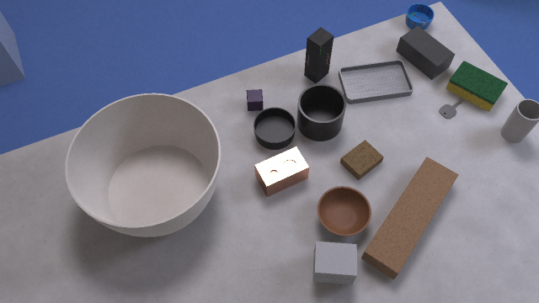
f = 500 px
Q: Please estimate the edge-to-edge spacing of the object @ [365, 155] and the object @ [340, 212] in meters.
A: 0.033 metres
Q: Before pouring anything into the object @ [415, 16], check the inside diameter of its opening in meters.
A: 0.050 metres
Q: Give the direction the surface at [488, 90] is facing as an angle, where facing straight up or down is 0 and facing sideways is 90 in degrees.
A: 0°
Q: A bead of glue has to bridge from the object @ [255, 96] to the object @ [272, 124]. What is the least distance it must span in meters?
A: 0.016 metres
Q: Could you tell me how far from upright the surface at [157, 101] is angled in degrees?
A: 6°
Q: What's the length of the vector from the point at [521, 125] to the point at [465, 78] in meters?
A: 0.137 metres
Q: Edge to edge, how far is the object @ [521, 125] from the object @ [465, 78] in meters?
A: 0.035 metres
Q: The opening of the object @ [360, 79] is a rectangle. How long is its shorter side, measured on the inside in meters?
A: 0.072 metres
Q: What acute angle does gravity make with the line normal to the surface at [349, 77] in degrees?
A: 0°
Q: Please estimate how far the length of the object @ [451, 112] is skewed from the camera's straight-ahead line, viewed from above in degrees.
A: 53°
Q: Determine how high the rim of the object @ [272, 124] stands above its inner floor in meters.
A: 0.022 metres
